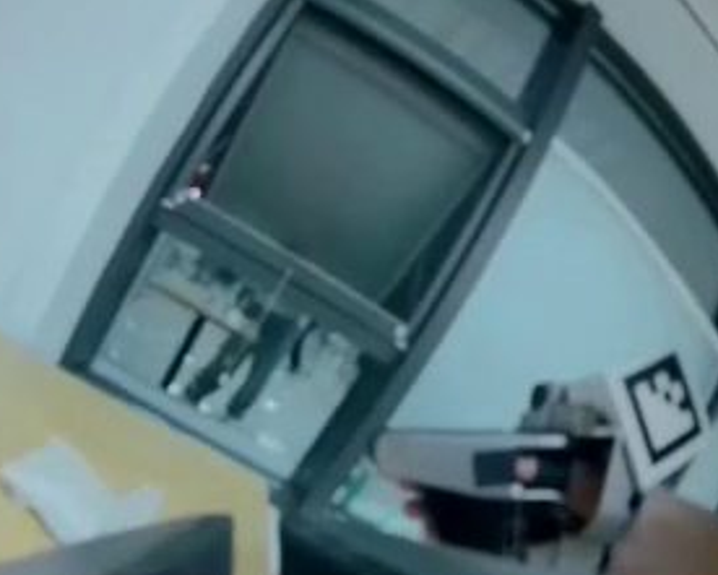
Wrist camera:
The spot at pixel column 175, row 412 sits 1.30 m from the camera.
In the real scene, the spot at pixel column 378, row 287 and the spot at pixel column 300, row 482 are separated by 0.77 m, point to point.
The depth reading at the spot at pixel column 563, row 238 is 1.49 m.
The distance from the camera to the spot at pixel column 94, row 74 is 0.70 m.
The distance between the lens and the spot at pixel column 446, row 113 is 1.33 m.
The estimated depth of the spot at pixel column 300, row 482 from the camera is 1.28 m.
